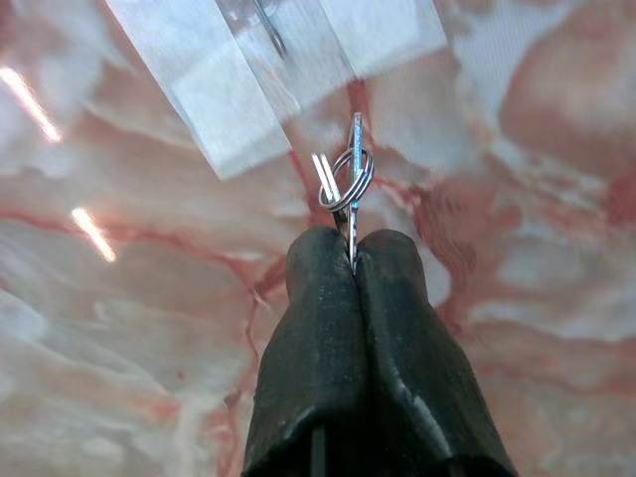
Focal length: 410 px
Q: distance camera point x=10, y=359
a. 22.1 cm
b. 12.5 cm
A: a.
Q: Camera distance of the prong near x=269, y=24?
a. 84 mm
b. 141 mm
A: b.
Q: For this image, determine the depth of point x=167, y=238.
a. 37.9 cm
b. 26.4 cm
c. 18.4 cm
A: c.
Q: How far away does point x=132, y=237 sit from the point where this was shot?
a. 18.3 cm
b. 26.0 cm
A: a.
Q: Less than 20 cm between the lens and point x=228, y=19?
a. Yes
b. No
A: a.
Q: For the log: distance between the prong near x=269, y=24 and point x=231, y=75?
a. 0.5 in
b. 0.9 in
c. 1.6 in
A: b.
